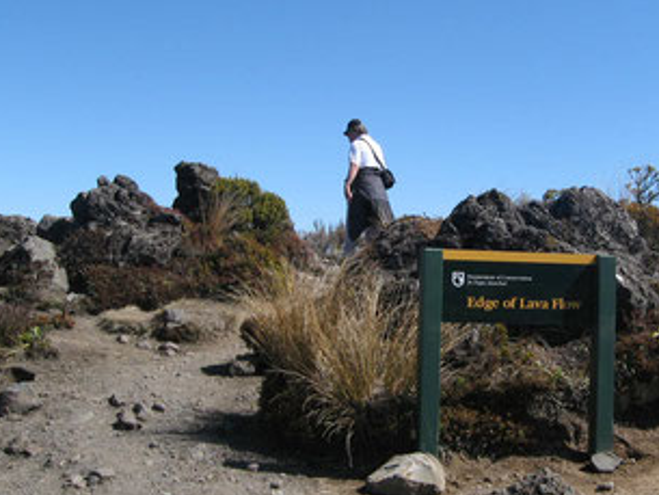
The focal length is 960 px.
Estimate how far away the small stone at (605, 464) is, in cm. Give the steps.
Endpoints: (589, 462), (622, 462)
True size: about 23.2 cm
Size in the image = 622 - 589 = 33 px
Depth = focal length * true size / size in the image = 960 * 23.2 / 33 = 674.9 cm
